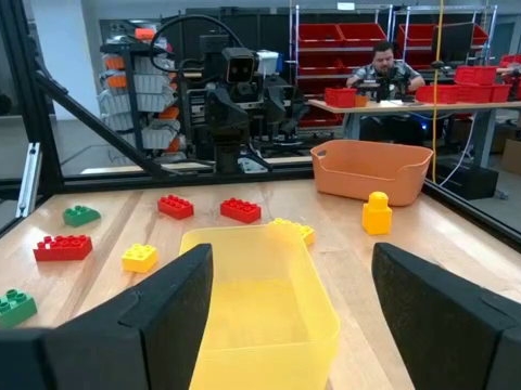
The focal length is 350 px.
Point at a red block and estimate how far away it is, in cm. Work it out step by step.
Position in the image: (62, 248)
Edges: (37, 248), (91, 248)
Size in the image = 91 - 37 = 54 px
True size ≈ 6.6 cm
Distance = focal length · true size / size in the image = 350 · 6.6 / 54 = 42.8 cm
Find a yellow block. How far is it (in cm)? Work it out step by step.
Position in the image: (139, 258)
Edges: (123, 258), (156, 258)
Size in the image = 156 - 123 = 33 px
True size ≈ 3.9 cm
Distance = focal length · true size / size in the image = 350 · 3.9 / 33 = 41.4 cm
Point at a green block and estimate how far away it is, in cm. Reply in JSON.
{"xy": [9, 309], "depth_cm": 33.7}
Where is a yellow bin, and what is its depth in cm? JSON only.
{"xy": [276, 319], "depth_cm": 34.1}
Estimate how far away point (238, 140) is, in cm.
71.1
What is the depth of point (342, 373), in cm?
28.0
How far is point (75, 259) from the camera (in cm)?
45.5
